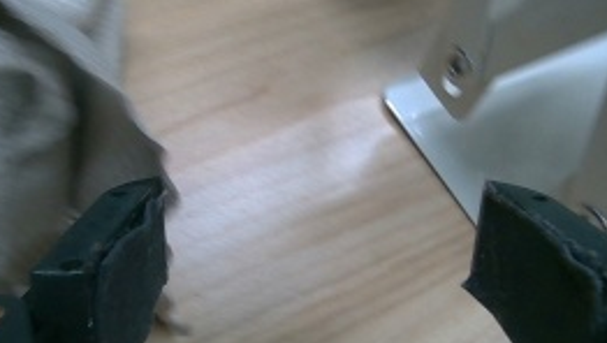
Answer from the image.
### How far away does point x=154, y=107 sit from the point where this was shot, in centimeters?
16.1cm.

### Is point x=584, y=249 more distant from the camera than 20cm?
Nope.

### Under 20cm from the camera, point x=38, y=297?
Yep.

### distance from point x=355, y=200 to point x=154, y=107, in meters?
0.071m.

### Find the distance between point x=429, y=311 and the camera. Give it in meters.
0.146m.

